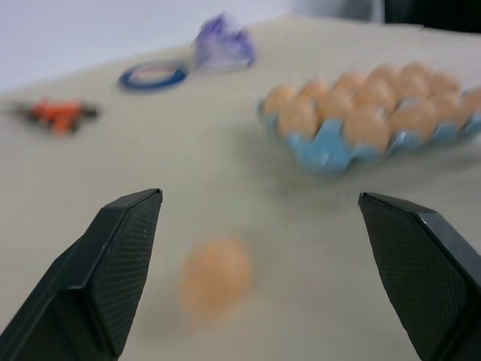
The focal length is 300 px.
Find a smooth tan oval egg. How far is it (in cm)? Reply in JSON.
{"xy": [219, 272], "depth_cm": 17.5}
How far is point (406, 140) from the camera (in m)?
0.272
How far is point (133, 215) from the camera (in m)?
0.077
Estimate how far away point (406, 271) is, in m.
0.074
